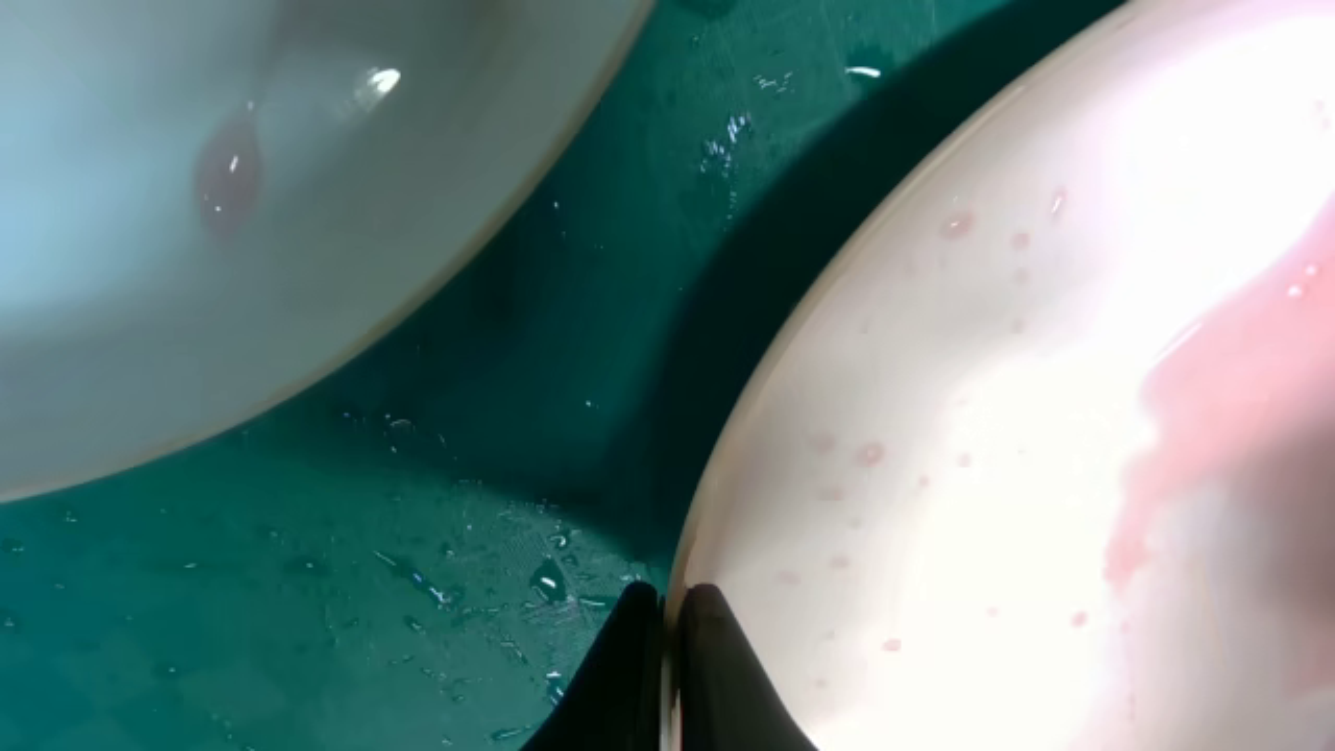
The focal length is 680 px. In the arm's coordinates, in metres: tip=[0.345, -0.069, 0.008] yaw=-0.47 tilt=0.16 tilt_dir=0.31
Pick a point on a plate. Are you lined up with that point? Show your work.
Plate: pixel (1008, 539)
Spot straight below the gripper: (655, 561)
Gap right in the picture: about 0.057 m
Gap up in the picture: about 0.003 m
Picture right, in the arm's axes = (cos(yaw), sin(yaw)) = (cos(-0.47), sin(-0.47)) = (0.892, -0.453)
Picture up, in the arm's axes = (-sin(yaw), cos(yaw)) = (0.453, 0.892)
Move = gap right * picture right + gap up * picture up = 0.057 * (0.892, -0.453) + 0.003 * (0.453, 0.892) = (0.052, -0.023) m
Goal = tip + move = (0.345, -0.069) + (0.052, -0.023) = (0.397, -0.092) m
Length of the move = sqrt(0.052^2 + (-0.023)^2) = 0.057 m
Lined up (within 0.02 m)? 0.057 >= 0.02, so no
